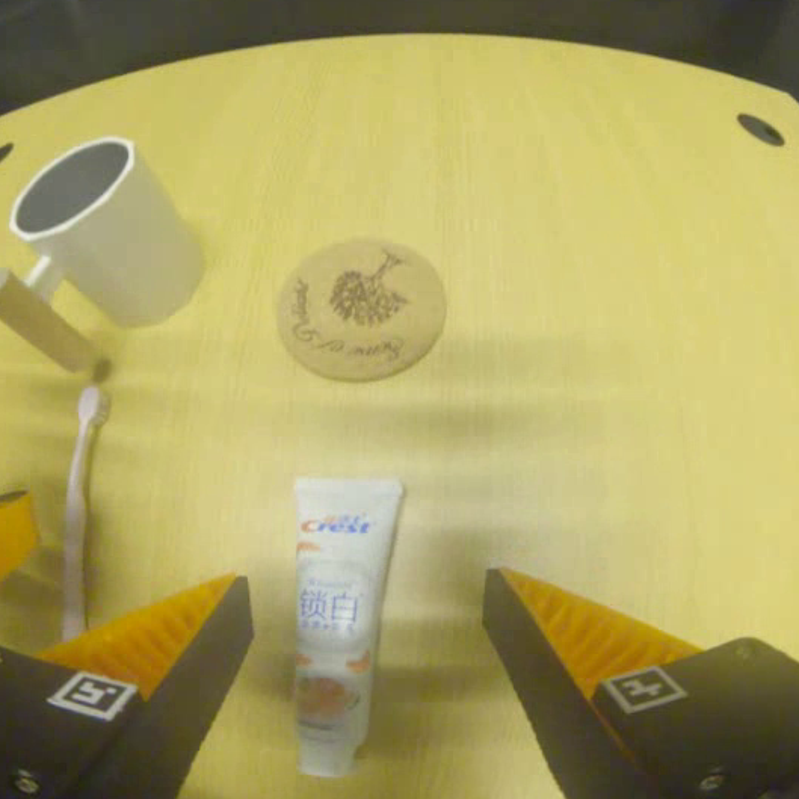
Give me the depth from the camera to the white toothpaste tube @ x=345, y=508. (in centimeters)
~23.1 centimeters

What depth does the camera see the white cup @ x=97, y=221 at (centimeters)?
~20.6 centimeters

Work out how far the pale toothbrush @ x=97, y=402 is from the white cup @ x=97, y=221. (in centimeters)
~13.0 centimeters

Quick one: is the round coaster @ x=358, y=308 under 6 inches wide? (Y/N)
Y

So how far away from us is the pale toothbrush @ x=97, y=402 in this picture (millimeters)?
~280 millimeters

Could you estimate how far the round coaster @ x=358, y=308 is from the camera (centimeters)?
~28.3 centimeters

